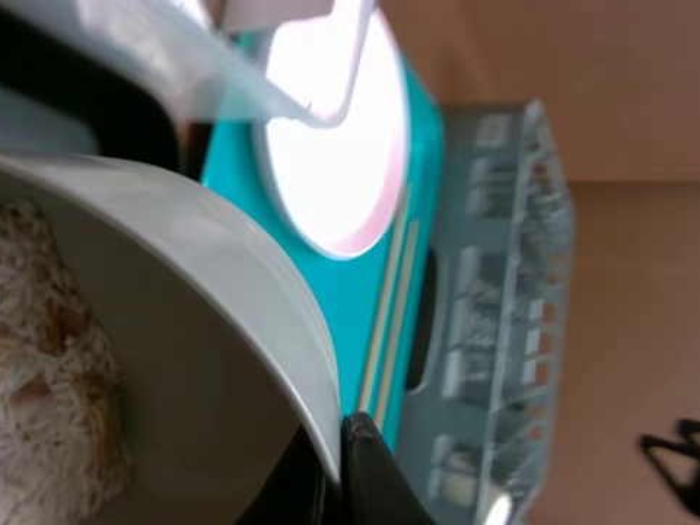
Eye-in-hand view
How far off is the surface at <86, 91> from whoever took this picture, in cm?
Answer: 16.7
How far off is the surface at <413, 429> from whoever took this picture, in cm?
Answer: 47.9
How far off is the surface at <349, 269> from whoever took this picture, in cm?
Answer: 38.4
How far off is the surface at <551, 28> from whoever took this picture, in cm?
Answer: 61.4
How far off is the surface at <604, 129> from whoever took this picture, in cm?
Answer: 84.2
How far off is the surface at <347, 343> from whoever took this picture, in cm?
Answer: 39.1
